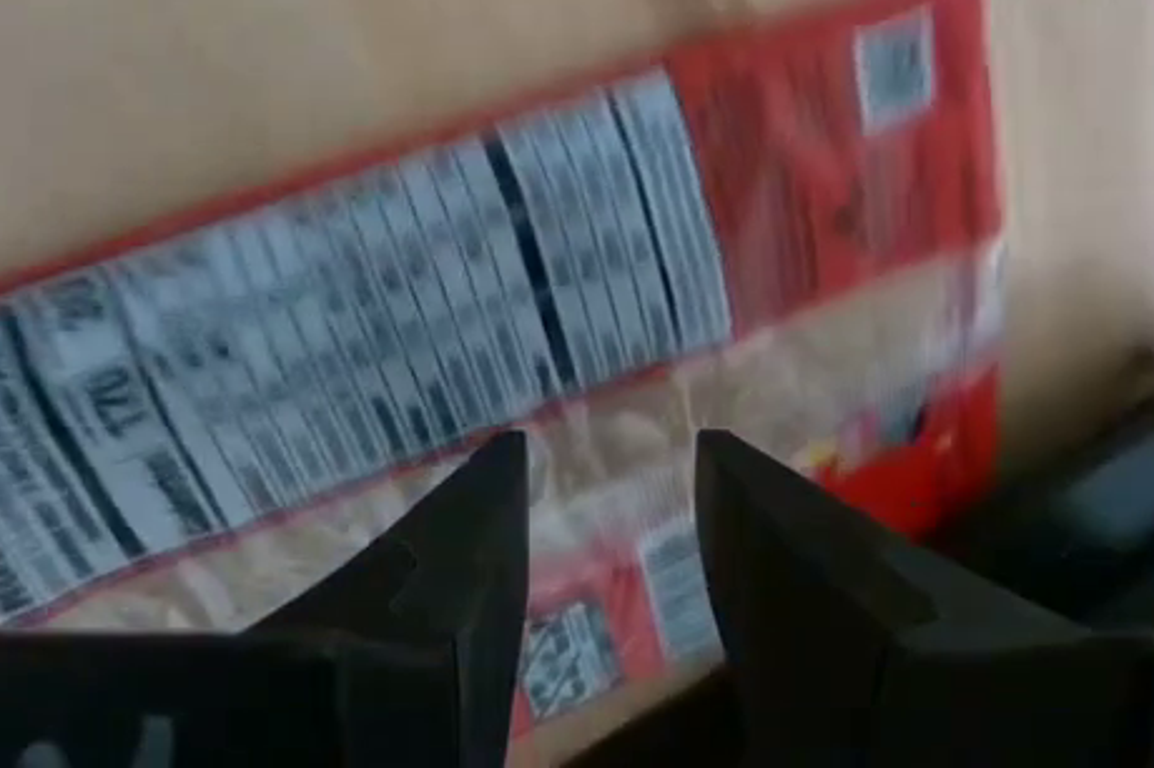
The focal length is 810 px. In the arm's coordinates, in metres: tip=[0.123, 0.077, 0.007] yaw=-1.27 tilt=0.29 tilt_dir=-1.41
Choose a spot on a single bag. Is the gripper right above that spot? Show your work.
Single bag: pixel (450, 342)
Where the gripper would land: (574, 387)
Error right in the image ≈ -0.020 m
Error up in the image ≈ 0.010 m
Image right, in the arm's axes = (cos(yaw), sin(yaw)) = (cos(-1.27), sin(-1.27)) = (0.296, -0.955)
Image up, in the arm's axes = (-sin(yaw), cos(yaw)) = (0.955, 0.296)
Move = error right · image right + error up · image up = -0.020 · (0.296, -0.955) + 0.010 · (0.955, 0.296) = (0.004, 0.022) m
Goal = tip + move = (0.123, 0.077) + (0.004, 0.022) = (0.127, 0.099) m
Length of the move = √(0.004² + 0.022²) = 0.022 m
Lined up (within 0.02 m)? 0.022 ≥ 0.02, so no
